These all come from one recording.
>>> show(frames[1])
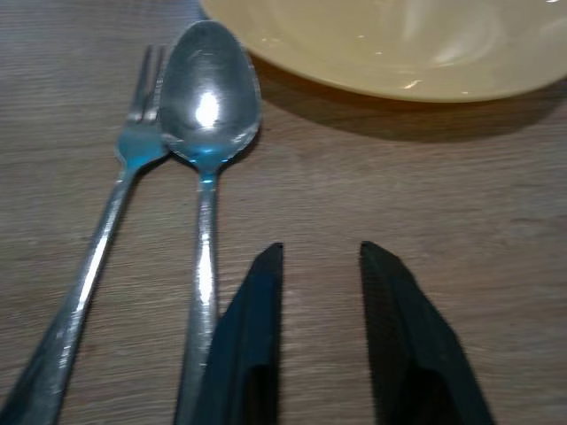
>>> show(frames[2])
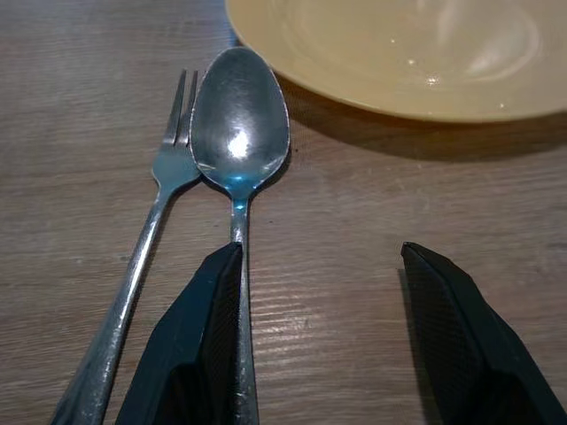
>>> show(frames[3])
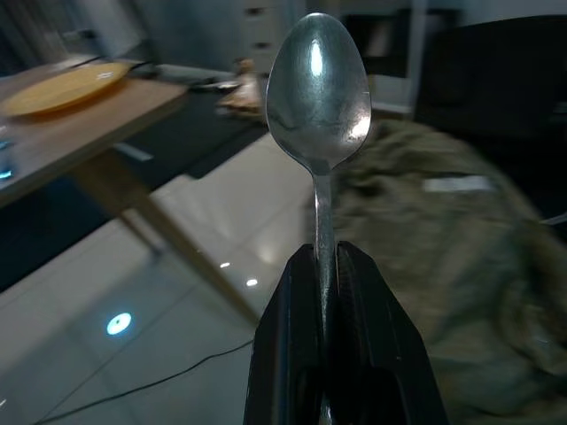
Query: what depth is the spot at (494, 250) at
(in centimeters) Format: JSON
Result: {"estimate_cm": 51.6}
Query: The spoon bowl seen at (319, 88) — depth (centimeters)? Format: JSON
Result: {"estimate_cm": 13.1}
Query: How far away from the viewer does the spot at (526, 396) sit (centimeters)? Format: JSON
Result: {"estimate_cm": 47.4}
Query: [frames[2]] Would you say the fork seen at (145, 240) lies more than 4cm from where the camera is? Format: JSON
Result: {"estimate": true}
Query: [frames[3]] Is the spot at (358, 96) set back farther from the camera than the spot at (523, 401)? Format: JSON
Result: {"estimate": false}
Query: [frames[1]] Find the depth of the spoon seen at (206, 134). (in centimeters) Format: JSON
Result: {"estimate_cm": 12.6}
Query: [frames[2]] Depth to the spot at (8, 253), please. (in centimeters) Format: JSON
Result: {"estimate_cm": 11.8}
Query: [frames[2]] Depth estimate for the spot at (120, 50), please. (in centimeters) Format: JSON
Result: {"estimate_cm": 17.7}
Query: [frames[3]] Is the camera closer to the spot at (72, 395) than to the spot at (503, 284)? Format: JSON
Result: {"estimate": false}
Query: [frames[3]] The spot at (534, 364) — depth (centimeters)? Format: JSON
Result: {"estimate_cm": 48.3}
